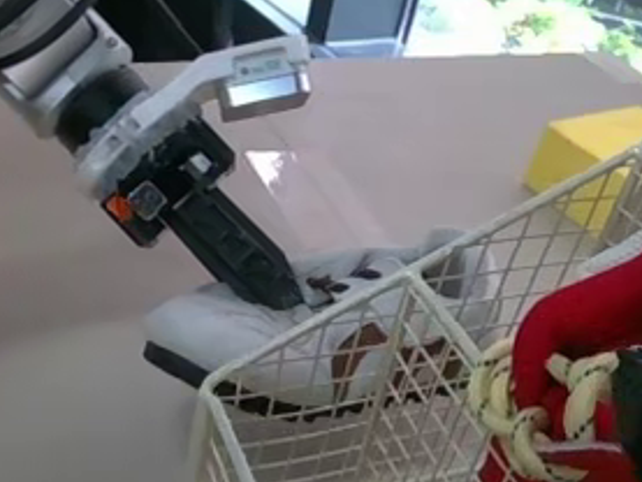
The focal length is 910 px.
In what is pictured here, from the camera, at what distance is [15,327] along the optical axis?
0.428 m

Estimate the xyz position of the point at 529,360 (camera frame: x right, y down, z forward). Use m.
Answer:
(0.048, 0.028, 0.217)

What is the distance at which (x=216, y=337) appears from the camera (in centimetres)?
36.3

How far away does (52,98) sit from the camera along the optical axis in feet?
1.266

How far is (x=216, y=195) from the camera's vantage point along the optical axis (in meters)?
0.388

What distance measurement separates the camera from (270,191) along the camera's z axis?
573mm

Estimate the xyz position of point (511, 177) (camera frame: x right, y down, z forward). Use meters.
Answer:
(0.127, -0.043, 0.635)

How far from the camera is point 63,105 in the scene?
38.6cm

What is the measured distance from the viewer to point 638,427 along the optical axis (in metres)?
0.101

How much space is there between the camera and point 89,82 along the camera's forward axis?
1.267ft

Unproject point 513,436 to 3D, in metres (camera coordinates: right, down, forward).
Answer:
(0.044, 0.046, 0.214)

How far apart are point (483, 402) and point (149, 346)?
184 millimetres

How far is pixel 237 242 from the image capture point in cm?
38.5
